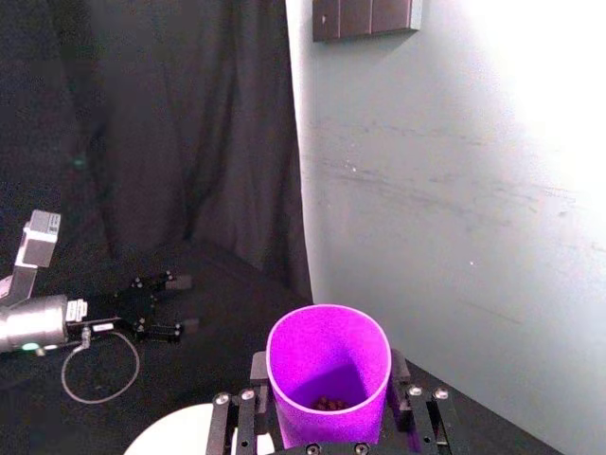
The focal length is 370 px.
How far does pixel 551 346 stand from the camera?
656 millimetres

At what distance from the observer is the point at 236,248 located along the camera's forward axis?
1043mm

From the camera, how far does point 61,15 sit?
27.11 inches

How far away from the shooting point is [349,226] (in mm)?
963

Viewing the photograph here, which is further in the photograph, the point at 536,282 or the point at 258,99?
the point at 258,99

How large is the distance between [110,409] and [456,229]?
65.3 centimetres

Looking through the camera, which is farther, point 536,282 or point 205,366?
point 536,282

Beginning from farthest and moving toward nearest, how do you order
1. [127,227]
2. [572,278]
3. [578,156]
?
[127,227] > [572,278] > [578,156]

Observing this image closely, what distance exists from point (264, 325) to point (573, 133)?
1.856ft

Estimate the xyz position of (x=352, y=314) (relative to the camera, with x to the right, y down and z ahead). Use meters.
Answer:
(0.022, 0.037, 0.160)

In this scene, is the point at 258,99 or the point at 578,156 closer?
the point at 578,156

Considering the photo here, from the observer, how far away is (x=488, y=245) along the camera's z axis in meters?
0.699

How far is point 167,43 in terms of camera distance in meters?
0.796

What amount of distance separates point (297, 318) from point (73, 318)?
1.266 feet

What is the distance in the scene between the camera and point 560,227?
601 mm

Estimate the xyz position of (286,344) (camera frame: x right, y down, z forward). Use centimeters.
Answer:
(-0.7, 5.1, 16.2)

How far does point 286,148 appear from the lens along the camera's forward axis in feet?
3.075

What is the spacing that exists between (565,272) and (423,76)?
1.413 ft

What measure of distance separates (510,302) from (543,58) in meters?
0.420

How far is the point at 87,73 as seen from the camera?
736mm

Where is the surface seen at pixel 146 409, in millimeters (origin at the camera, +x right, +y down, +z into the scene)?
(-195, 226, 462)

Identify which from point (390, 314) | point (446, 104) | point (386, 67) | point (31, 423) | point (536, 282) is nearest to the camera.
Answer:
point (31, 423)

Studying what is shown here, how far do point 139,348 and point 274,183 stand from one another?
548 millimetres
